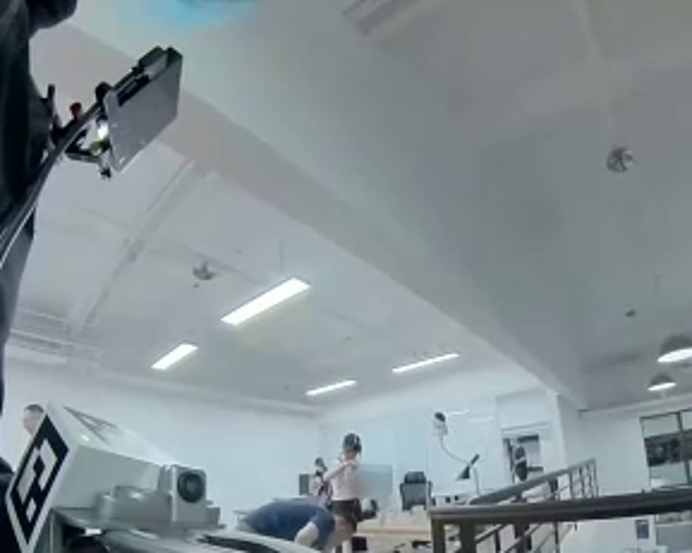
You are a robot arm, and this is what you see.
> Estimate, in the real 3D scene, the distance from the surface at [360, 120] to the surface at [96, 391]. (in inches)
Roughly 257.7 in.
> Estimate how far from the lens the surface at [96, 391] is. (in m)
Around 5.773 m.
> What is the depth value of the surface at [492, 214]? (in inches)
Somewhere near 134.5 in.
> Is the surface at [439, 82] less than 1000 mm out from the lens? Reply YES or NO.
NO
